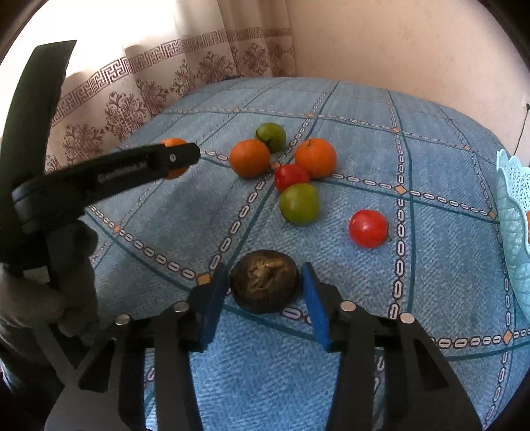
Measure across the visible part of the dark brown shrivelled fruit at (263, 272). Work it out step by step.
Real size ≈ 3.8 cm
Opposite edges: (262, 249), (267, 313)
Size in the image = √((267 - 262)² + (313 - 249)²) = 64 px
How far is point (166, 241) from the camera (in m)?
0.162
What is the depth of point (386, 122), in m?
0.235
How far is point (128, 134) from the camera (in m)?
0.372
